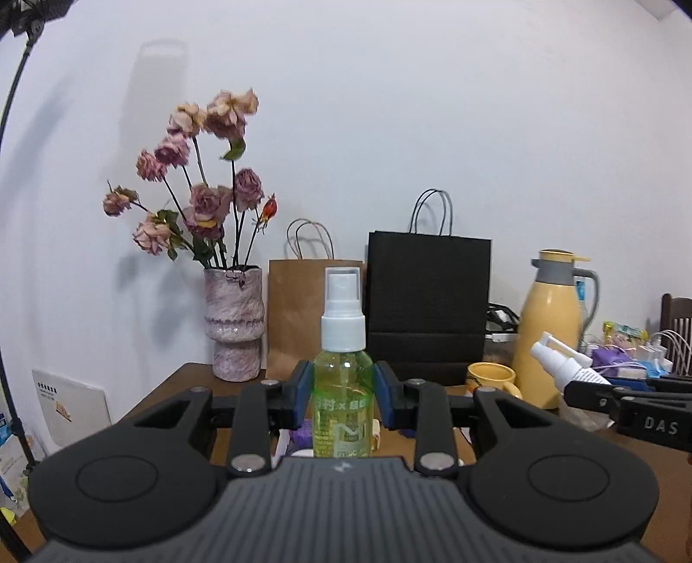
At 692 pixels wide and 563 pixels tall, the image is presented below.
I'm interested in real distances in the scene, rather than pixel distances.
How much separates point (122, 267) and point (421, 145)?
0.835 meters

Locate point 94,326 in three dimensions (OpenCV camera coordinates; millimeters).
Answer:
(-745, 109, 743)

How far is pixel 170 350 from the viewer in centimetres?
75.7

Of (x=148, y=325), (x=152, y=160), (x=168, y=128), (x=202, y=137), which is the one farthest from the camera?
(x=148, y=325)

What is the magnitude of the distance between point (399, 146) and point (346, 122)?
13.8 cm

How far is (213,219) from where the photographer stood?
1.709 ft

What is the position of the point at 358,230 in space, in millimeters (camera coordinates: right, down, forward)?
(32, -134, 726)

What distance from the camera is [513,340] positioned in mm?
641

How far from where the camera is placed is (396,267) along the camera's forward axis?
2.072ft

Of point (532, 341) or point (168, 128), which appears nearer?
point (168, 128)

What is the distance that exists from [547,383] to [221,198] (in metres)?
0.698

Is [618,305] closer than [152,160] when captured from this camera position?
No

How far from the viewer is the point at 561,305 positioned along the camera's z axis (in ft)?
1.691

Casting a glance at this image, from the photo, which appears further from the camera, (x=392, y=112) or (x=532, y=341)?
(x=392, y=112)

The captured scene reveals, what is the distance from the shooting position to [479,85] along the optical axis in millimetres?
679

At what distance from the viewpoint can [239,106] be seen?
39.6 centimetres

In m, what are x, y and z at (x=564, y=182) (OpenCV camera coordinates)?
(0.614, -0.299, 0.715)

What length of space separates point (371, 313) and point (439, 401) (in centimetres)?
54.8

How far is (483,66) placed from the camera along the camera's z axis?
2.200 feet

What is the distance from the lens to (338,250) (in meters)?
0.730

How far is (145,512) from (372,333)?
612 millimetres

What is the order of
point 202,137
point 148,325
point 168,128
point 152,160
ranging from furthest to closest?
point 148,325, point 202,137, point 152,160, point 168,128

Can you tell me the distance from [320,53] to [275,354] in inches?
29.56
